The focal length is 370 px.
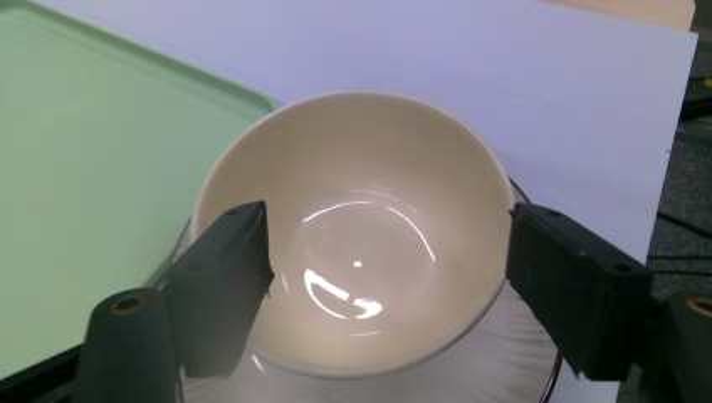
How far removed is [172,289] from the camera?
0.214ft

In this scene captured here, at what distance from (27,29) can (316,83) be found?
298 millimetres

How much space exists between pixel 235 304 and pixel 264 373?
0.114 m

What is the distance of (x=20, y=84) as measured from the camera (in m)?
0.303

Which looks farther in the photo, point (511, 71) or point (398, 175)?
point (511, 71)

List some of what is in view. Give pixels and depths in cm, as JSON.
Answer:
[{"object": "bowl", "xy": [361, 168], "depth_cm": 18.0}]

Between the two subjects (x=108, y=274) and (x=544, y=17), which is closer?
(x=108, y=274)

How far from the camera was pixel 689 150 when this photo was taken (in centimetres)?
103.1

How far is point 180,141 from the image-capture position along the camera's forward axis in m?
0.255

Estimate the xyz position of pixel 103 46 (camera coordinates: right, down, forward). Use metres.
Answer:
(-0.224, -0.138, 0.321)

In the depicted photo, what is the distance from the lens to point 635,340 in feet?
0.219

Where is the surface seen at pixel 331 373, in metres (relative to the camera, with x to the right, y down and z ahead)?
(-0.007, 0.054, 0.114)

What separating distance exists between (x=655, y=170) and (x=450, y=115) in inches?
6.14

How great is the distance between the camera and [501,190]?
13.4 cm

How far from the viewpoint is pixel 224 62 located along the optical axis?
0.992 ft

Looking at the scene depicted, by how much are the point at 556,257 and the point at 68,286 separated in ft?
0.799

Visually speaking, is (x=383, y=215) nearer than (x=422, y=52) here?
Yes

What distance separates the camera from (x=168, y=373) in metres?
0.050
